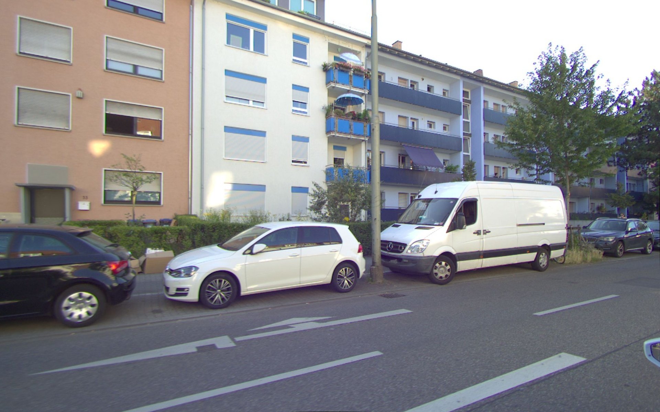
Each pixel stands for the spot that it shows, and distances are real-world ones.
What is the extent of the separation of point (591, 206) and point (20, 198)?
50004 mm

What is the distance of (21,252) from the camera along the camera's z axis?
4.59m

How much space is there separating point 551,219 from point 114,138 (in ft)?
57.8

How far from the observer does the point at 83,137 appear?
14.5 m

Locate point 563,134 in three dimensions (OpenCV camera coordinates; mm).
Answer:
(8587, -2649, 12565)

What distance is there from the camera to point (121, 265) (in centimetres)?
550

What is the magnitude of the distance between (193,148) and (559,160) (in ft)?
55.0

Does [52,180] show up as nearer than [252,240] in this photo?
No

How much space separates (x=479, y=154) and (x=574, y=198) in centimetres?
1765

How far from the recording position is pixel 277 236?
6.83m

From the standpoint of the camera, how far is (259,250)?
20.8 feet

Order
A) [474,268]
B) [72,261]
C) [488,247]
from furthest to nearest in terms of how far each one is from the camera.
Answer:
[474,268], [488,247], [72,261]

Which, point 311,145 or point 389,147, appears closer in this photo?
point 311,145

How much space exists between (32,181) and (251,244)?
40.0 ft

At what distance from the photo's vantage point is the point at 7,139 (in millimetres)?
13320

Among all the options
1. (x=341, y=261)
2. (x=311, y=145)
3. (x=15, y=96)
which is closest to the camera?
(x=341, y=261)

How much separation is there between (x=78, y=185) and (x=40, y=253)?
12058 mm

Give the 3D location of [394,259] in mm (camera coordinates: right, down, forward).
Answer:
(1550, 1218, 8489)

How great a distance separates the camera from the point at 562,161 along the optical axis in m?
13.0

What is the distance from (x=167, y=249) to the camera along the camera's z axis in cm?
914

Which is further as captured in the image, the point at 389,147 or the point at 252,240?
the point at 389,147

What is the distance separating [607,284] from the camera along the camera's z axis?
7.49 m

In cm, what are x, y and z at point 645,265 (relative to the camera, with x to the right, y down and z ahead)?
(953, 168, 1032)
